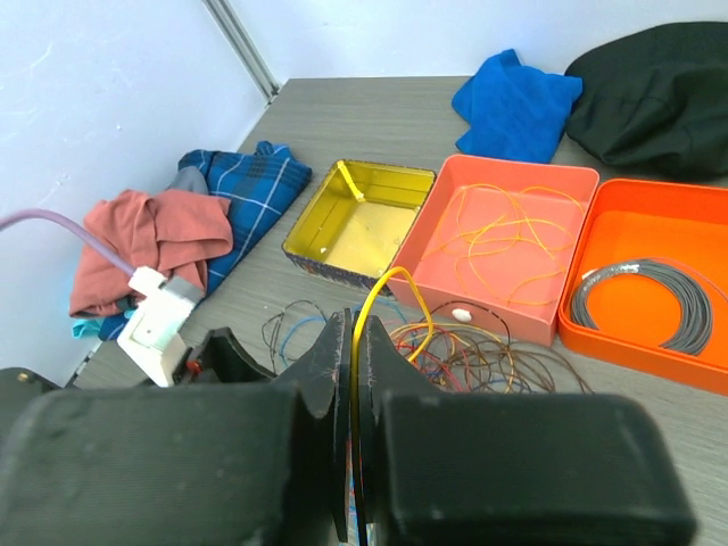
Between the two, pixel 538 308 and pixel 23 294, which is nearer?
pixel 538 308

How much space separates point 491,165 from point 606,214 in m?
0.144

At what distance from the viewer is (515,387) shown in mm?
452

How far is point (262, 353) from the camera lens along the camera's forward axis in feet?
1.930

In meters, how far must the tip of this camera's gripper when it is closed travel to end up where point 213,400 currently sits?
0.116

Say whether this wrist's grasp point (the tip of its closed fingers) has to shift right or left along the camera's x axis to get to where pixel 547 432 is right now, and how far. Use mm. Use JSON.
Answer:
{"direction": "right", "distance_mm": 16}

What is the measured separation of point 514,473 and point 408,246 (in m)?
0.510

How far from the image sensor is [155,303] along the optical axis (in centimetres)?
28.5

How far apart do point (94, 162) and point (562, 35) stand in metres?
0.734

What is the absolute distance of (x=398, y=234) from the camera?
2.005 feet

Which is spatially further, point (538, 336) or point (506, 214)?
point (506, 214)

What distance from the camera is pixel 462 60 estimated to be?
0.717 metres

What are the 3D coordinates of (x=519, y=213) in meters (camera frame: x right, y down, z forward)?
(0.193, -0.075, 0.559)

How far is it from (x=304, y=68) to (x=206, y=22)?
195 mm

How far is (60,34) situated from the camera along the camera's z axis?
2.101ft

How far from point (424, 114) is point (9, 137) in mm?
608

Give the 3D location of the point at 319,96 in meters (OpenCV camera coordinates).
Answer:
(-0.090, -0.342, 0.860)

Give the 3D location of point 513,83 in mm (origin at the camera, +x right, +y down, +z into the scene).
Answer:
(203, -260, 608)

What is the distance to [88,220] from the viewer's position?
64.3 centimetres

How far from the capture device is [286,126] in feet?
2.768

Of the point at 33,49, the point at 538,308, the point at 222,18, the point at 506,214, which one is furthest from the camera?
the point at 222,18

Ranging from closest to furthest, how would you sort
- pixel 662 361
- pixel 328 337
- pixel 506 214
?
1. pixel 328 337
2. pixel 662 361
3. pixel 506 214

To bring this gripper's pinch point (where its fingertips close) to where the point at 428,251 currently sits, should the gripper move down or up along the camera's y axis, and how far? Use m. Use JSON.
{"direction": "up", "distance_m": 0.044}

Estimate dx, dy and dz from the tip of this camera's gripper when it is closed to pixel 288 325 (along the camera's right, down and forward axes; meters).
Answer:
(-0.101, 0.053, 0.448)

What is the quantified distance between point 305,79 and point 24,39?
46.6 cm

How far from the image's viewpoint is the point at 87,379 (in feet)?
2.239

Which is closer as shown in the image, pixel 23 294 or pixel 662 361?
pixel 662 361
